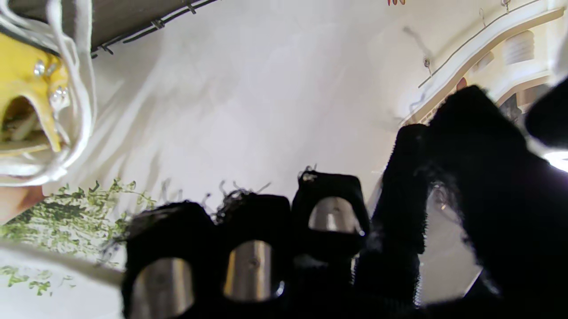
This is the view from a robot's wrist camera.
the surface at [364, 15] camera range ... 0.427 m.
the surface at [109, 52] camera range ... 0.296 m.
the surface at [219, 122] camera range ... 0.374 m.
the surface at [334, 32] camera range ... 0.415 m.
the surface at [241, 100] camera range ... 0.384 m.
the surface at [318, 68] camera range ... 0.422 m.
